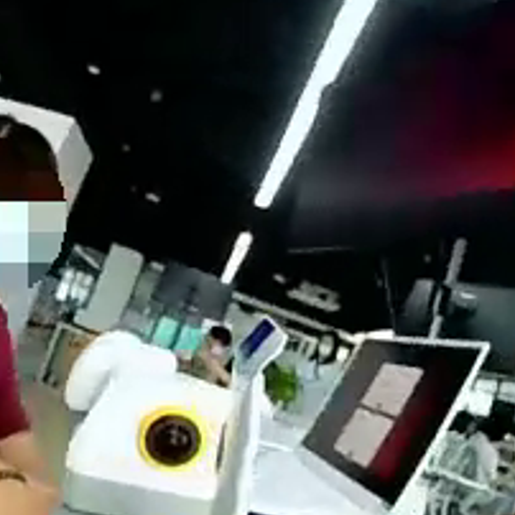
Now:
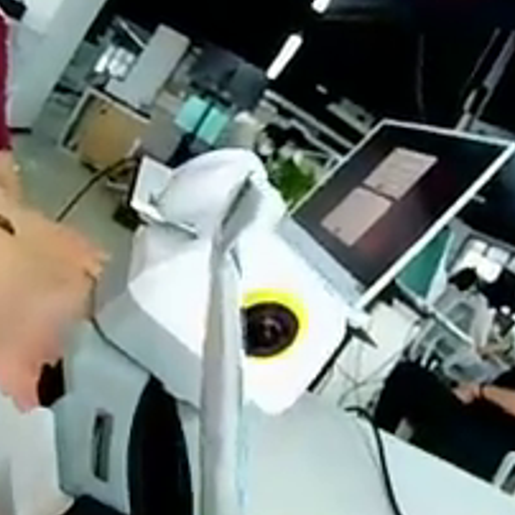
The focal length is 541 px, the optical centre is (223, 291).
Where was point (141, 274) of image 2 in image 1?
out of view
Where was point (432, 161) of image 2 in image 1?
[419, 373]
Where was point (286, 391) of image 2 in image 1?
out of view
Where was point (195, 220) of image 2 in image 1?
out of view
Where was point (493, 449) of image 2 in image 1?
out of view
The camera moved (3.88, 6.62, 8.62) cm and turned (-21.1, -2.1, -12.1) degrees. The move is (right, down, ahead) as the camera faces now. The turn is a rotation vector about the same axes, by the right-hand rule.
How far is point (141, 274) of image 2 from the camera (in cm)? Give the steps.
Same point in image 1: out of view, so can't triangulate
Depth ≈ 15.8 cm
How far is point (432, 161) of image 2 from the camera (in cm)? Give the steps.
Same point in image 1: (419, 373)
Lens distortion: too large to triangulate
Depth ≈ 58.7 cm
